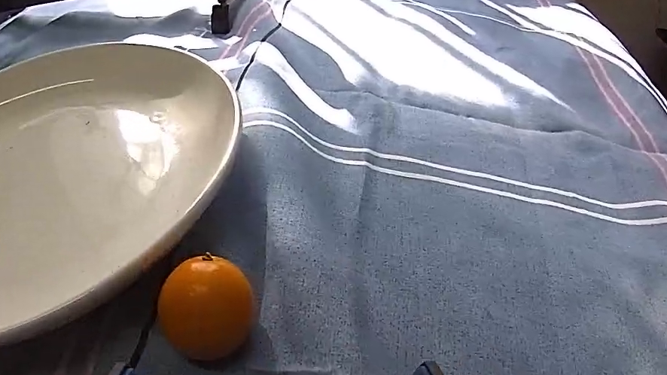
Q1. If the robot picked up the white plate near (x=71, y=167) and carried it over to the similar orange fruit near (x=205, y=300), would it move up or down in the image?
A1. Down.

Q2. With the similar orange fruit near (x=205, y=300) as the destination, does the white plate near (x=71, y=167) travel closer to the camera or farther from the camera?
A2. Closer.

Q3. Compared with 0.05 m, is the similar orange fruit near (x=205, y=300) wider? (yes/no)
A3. No.

